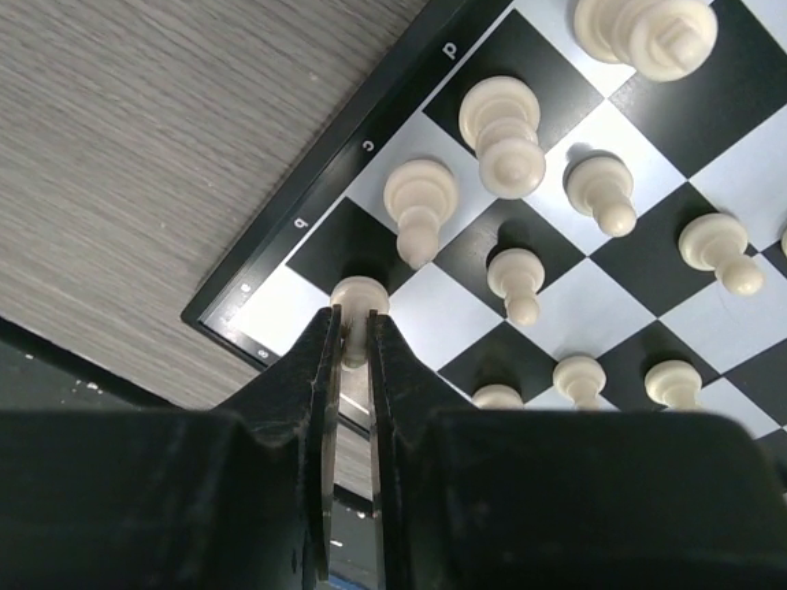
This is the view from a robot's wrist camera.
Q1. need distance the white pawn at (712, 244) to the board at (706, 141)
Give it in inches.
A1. 1.0 inches.

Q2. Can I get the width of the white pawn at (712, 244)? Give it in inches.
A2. 0.9 inches.

